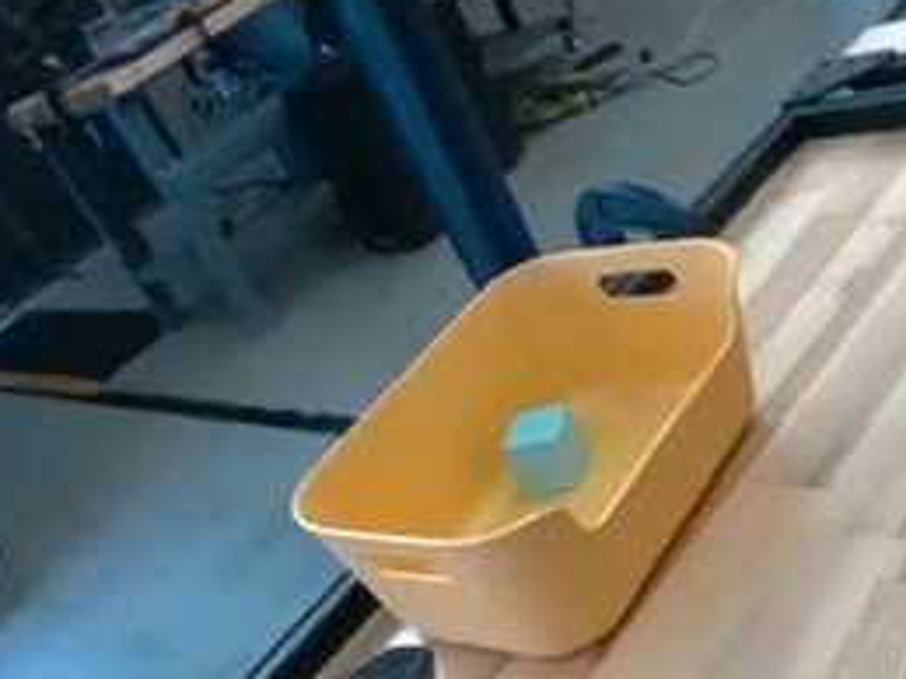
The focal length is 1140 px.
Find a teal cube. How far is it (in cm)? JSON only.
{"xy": [547, 449], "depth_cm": 53.6}
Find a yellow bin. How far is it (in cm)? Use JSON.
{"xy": [508, 572], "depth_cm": 41.8}
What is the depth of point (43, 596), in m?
2.644
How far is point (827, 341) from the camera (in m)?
0.560
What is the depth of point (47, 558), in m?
2.810
